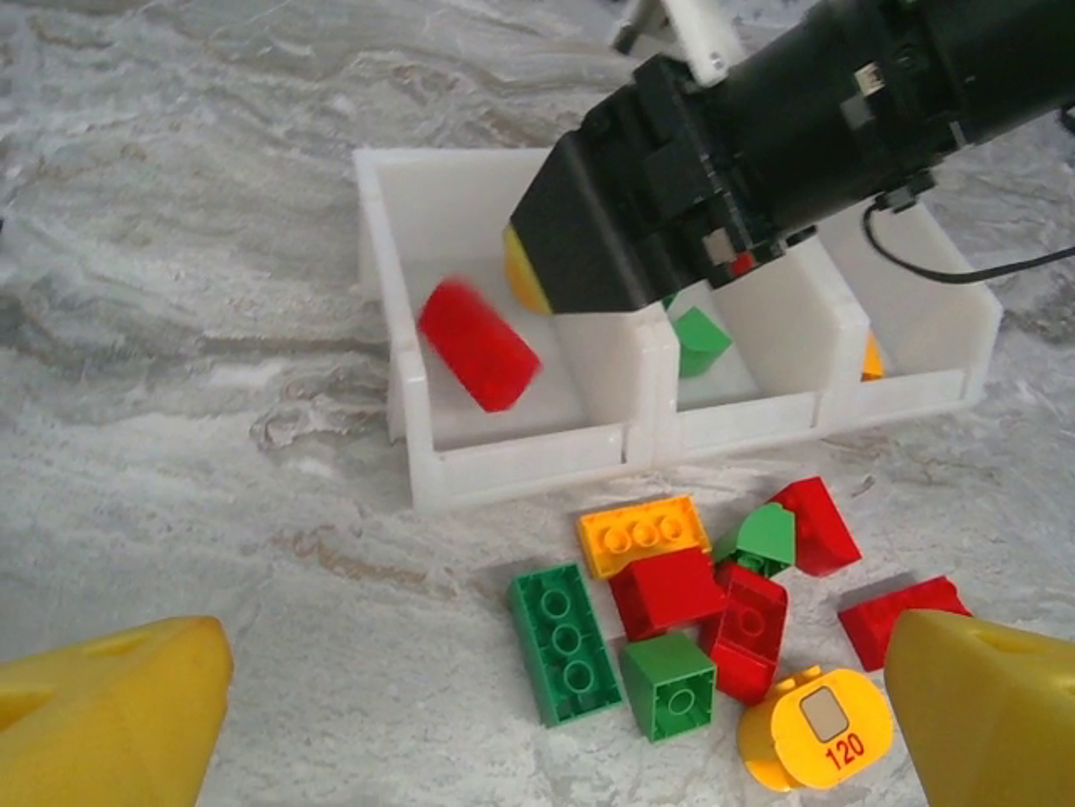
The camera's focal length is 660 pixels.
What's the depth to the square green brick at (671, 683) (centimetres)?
Roughly 28.8 centimetres from the viewpoint.
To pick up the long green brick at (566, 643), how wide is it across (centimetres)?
That'd be about 3.5 centimetres.
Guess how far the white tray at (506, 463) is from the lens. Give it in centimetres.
Somewhere near 30.2 centimetres.
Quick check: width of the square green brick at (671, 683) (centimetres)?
Somewhere near 3.9 centimetres.
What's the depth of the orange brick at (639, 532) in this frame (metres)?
The camera is 0.337 metres from the orange brick at (639, 532).
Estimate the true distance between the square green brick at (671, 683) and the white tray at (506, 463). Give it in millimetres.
Around 121 millimetres.
